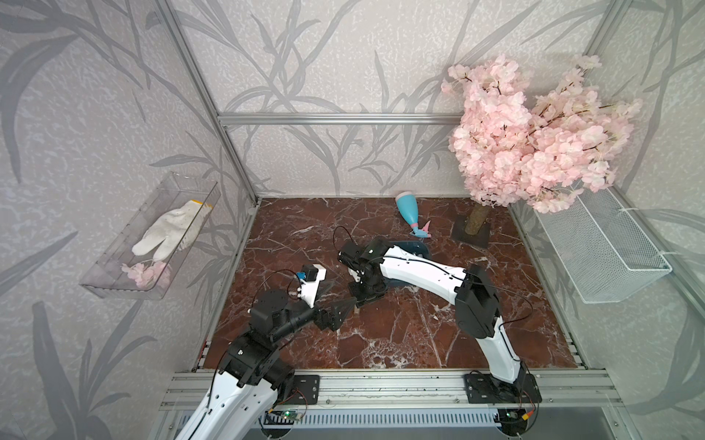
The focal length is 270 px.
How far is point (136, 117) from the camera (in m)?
0.657
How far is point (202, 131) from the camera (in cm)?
91.5
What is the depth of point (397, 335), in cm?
85.1
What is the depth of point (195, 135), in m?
0.883
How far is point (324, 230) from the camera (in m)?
1.116
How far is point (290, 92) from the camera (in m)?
0.909
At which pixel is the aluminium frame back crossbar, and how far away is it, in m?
(423, 118), 1.217 m
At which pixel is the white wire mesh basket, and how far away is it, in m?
(613, 263), 0.612 m
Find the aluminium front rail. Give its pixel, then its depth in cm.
(581, 388), 76.8 cm
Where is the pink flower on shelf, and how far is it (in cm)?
(159, 275), 56.8 cm
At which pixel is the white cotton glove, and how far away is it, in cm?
(172, 230), 68.9 cm
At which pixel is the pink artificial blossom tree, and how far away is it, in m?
(508, 144), 0.716 m
